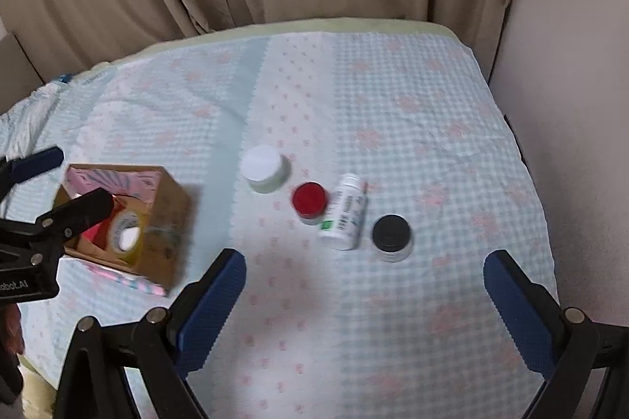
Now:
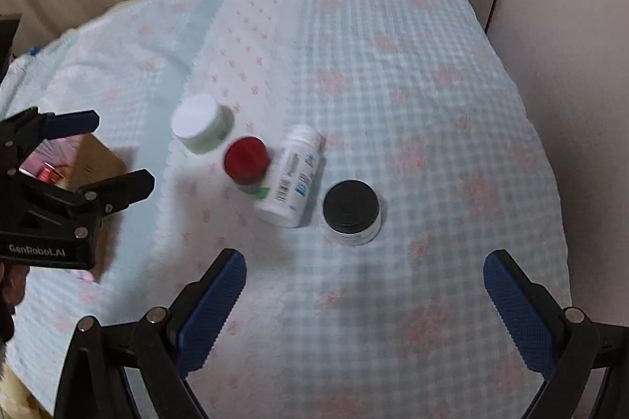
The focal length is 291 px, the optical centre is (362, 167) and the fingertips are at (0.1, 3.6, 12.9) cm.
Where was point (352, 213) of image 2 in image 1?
[391, 239]
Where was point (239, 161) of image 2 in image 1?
[307, 201]
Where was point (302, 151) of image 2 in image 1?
[354, 193]
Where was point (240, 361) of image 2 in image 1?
[306, 350]
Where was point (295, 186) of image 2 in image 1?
[351, 219]
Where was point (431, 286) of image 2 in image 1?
[449, 290]
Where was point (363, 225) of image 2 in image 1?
[399, 247]
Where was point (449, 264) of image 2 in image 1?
[461, 274]
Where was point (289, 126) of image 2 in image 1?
[340, 174]
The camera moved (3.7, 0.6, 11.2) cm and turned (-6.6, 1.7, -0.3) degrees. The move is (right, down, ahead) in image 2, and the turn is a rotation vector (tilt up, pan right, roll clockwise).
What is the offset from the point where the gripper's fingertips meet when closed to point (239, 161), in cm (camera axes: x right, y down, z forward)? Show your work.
Same point in image 1: (307, 201)
Lens distortion: too large to triangulate
Estimated depth: about 28.6 cm
Right of the camera: about -12.9 cm
Down from the camera: about -0.7 cm
From the fingertips = (right, down, depth) - fingertips = (-12.9, -0.7, 28.6) - (0.1, 3.6, 12.9) = (-13.0, -4.3, 15.7) cm
Would the fingertips close on that exact spot? no
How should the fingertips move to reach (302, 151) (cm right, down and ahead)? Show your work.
Same point in image 1: (354, 193)
Lens distortion: small
Corrected for the turn = (354, 193) rotated by (6.6, -1.7, 0.3) degrees = (345, 159)
Shift in x = 345 - 302 = 43 px
Pixels from centre = 345 - 362 = -17 px
Depth = (focal length * move right - pixels from centre * move ahead) / shift = (291 * 3.7 - (-17) * 11.2) / 43 = (1076.7 - (-190.4)) / 43 = 1267.1 / 43 = 29.5 cm
Right of the camera = (x - centre x) * depth / focal length = (302 - 362) * 29.5 / 291 = -6.1 cm
Down from the camera = (y - centre y) * depth / focal length = (151 - 167) * 29.5 / 291 = -1.6 cm
From the fingertips = (right, down, depth) - fingertips = (-6.1, -1.6, 29.5) - (0.1, 3.6, 12.9) = (-6.2, -5.2, 16.6) cm
Would the fingertips close on that exact spot? no
